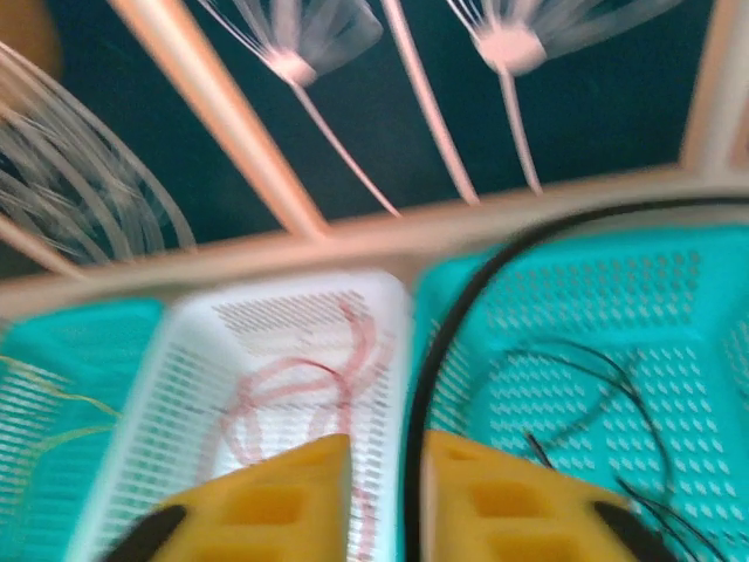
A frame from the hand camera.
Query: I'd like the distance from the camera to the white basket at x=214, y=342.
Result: 19.8in
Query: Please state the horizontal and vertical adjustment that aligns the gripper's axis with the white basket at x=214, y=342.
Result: left 7.0in; down 8.2in
